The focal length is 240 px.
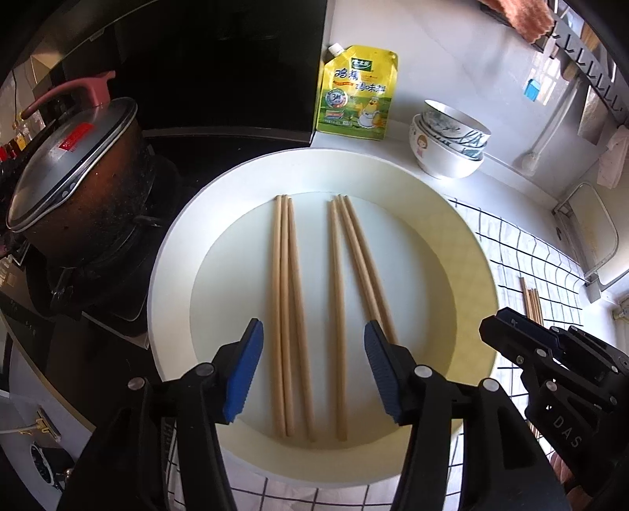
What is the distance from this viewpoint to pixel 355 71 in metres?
0.306

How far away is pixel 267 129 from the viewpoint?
36.8 centimetres

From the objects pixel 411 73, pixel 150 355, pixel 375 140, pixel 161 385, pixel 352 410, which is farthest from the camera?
pixel 375 140

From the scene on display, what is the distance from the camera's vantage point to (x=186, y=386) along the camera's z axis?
0.065m

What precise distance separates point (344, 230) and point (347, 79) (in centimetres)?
28.1

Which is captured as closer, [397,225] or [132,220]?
[132,220]

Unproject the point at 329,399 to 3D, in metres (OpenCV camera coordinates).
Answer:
(0.012, 0.109, 0.172)

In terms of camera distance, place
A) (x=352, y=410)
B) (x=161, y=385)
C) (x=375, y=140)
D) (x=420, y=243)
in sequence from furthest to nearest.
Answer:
(x=375, y=140) → (x=420, y=243) → (x=352, y=410) → (x=161, y=385)

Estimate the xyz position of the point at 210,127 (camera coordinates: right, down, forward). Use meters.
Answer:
(-0.192, -0.252, 0.366)

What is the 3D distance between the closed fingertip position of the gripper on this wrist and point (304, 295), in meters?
0.084

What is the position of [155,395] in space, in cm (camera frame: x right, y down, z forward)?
(-5.7, 4.8, 6.3)

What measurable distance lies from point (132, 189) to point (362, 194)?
25.2 centimetres

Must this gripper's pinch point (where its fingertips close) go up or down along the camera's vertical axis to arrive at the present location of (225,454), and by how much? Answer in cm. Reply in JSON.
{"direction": "down", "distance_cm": 7.6}

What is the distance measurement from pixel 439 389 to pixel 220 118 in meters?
0.465

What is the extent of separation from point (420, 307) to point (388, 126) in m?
0.343

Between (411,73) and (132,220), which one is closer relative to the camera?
(132,220)

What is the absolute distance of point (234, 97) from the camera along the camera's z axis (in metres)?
0.314

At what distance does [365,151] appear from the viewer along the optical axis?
0.378m

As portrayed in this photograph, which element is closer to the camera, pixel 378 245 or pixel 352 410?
pixel 352 410

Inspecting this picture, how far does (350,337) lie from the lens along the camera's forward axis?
0.655 feet

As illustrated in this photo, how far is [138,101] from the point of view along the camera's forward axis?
0.300 metres

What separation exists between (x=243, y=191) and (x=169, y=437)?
256 mm

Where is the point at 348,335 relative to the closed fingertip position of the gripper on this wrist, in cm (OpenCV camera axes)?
(3.0, 2.7, 6.9)

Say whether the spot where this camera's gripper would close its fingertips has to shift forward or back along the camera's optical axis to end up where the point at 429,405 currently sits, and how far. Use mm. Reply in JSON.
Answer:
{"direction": "back", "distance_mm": 73}

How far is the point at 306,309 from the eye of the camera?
208 millimetres

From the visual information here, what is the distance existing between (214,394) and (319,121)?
0.433 meters

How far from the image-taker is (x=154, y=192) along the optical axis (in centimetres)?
22.2
